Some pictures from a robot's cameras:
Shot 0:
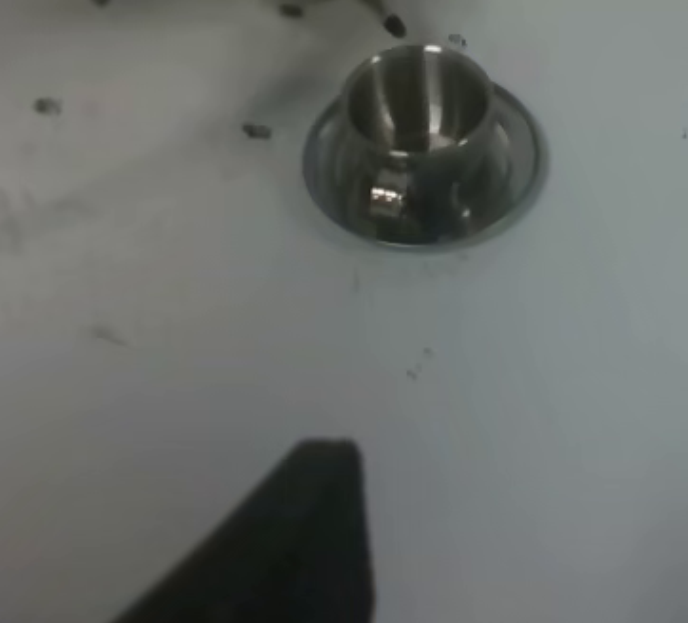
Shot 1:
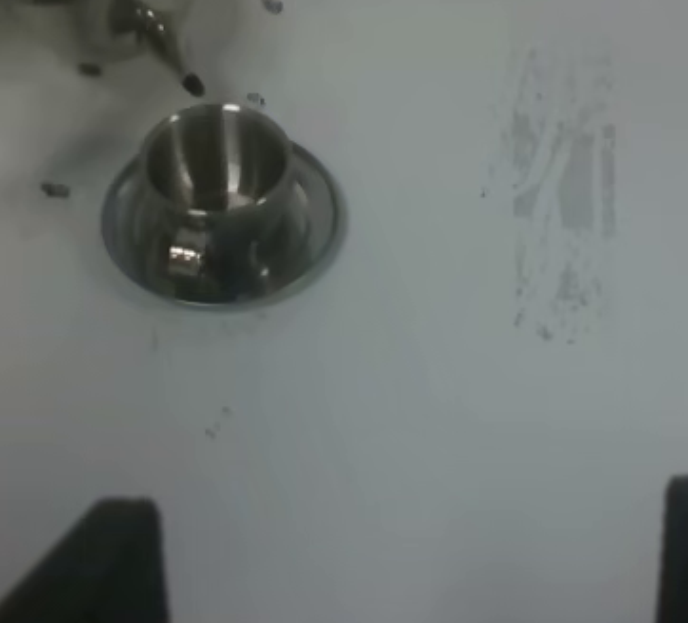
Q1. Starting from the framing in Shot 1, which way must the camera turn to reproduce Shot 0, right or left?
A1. left

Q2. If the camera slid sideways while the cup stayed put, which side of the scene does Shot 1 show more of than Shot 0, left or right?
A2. right

